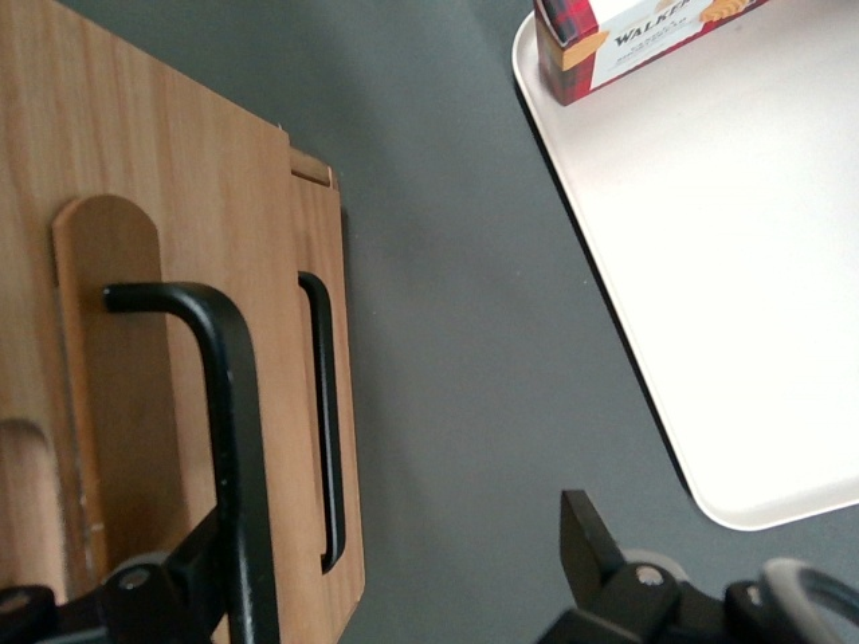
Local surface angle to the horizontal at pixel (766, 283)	0 deg
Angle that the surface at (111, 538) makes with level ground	83 deg
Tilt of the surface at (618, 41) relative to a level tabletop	87 deg
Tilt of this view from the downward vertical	14 deg
